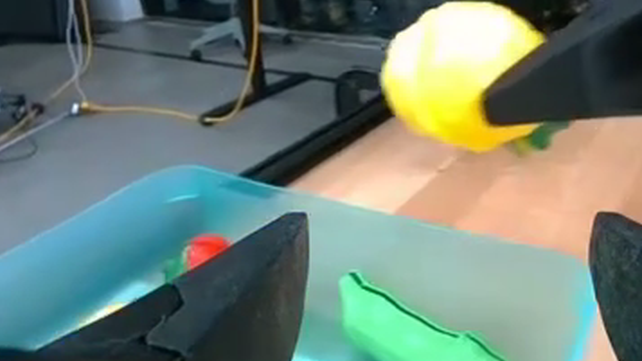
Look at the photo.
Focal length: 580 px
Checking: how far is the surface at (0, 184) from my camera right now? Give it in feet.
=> 8.6 feet.
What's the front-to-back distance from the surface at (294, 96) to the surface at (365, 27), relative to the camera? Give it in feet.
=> 1.8 feet.
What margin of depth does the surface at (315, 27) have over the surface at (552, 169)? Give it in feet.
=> 11.6 feet.
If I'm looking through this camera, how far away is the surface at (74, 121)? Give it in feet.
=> 10.7 feet.
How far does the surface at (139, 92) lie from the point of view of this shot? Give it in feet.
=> 11.9 feet.
